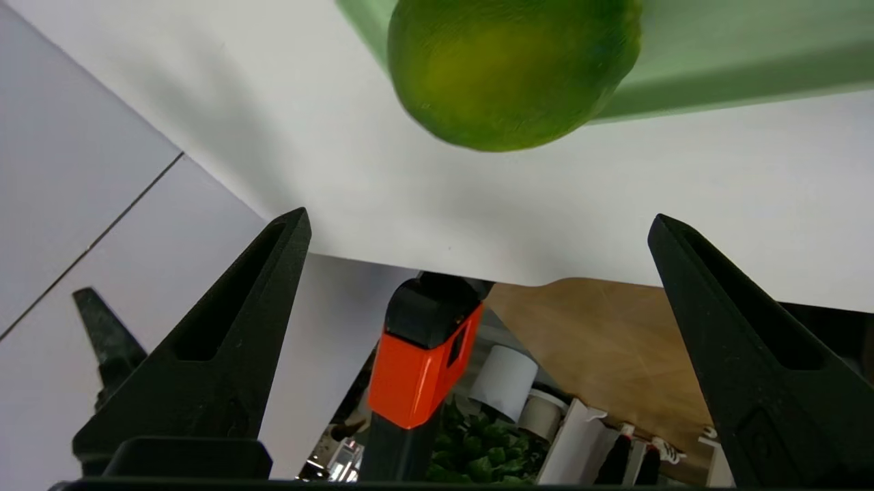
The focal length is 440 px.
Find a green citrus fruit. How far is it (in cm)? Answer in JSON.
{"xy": [508, 67], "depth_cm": 12.1}
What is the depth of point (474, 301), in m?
0.480
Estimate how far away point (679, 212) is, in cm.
21.4
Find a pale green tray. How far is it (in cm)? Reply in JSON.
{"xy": [735, 52], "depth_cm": 14.1}
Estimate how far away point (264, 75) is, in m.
0.299
